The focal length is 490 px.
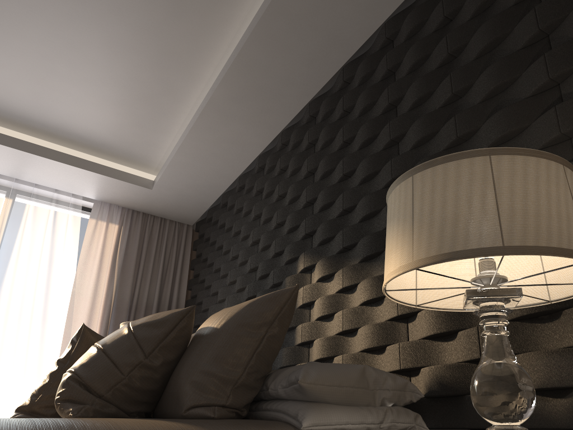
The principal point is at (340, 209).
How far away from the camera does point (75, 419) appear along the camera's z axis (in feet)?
4.41

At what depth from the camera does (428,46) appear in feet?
7.07

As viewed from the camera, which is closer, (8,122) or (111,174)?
(8,122)

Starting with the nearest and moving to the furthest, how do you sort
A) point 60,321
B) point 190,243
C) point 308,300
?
1. point 308,300
2. point 60,321
3. point 190,243

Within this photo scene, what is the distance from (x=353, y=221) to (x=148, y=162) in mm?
2529

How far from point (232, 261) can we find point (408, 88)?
2194mm

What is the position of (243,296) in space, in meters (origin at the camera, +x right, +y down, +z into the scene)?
(-0.69, 0.61, 3.49)

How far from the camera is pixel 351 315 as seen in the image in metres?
2.21

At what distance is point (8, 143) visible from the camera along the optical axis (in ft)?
12.0

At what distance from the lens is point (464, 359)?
1595 mm

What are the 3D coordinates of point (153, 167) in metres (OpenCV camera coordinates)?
(-1.64, -0.38, 4.32)

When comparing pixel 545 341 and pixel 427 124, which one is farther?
pixel 427 124

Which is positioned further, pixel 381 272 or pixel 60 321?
pixel 60 321

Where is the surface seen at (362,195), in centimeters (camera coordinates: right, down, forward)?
(11, -7, 238)

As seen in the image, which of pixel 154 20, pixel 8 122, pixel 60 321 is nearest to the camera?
pixel 154 20

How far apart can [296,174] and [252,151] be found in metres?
0.71

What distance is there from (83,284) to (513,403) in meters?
4.17

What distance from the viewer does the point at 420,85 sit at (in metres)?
2.12

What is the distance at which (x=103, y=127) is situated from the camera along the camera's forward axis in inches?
148

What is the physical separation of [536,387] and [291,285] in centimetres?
166

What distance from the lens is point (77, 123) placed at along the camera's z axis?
3.70 metres

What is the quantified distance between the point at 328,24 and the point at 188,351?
67.8 inches

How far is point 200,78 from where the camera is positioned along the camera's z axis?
3217 millimetres
